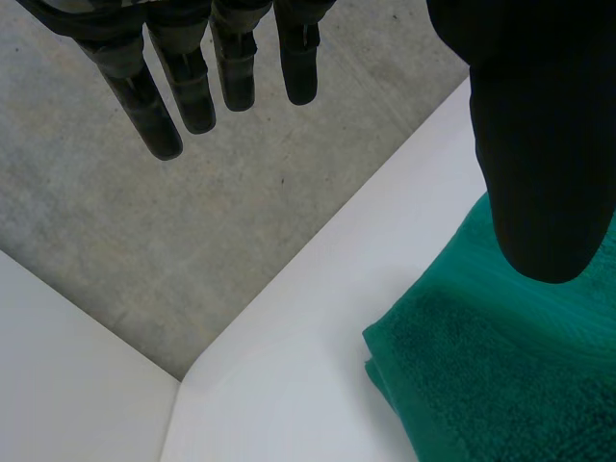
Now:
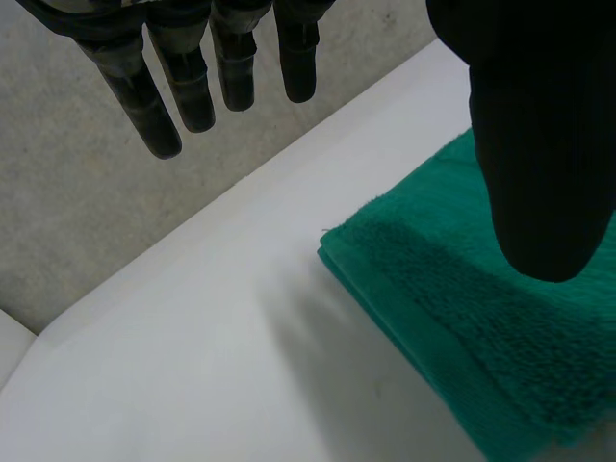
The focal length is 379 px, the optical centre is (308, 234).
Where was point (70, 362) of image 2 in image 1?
[237, 394]
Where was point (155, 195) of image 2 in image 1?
[272, 226]
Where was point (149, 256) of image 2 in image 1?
[277, 285]
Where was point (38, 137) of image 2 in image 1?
[164, 187]
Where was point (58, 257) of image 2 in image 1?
[190, 300]
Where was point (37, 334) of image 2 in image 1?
[180, 380]
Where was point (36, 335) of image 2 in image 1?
[179, 381]
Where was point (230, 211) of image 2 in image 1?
[358, 222]
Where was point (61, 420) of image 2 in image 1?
[259, 447]
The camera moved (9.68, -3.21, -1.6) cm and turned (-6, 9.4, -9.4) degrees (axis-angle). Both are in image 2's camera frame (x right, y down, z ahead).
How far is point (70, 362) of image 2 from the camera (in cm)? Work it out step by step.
In image 1: (237, 394)
Lens distortion: small
Without the rotation = (237, 394) rotated by (6, -9.4, 9.4) degrees = (151, 337)
Shift in x = 151 - 70 = 81 px
Pixels from centre = 151 - 308 = -157 px
Depth = (focal length * move right - pixels from centre * move ahead) / shift = (379 * 9.68 - (-157) * (-1.6)) / 81 = (3668.72 - 251.2) / 81 = 3417.52 / 81 = 42.2 cm
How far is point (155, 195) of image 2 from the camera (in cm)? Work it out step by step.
In image 1: (272, 226)
Lens distortion: small
Without the rotation = (272, 226) rotated by (6, -9.4, 9.4) degrees = (213, 174)
Shift in x = 213 - 155 = 58 px
Pixels from centre = 213 - 308 = -95 px
Depth = (focal length * move right - pixels from centre * move ahead) / shift = (379 * 9.68 - (-95) * (-1.6)) / 58 = (3668.72 - 152) / 58 = 3516.72 / 58 = 60.6 cm
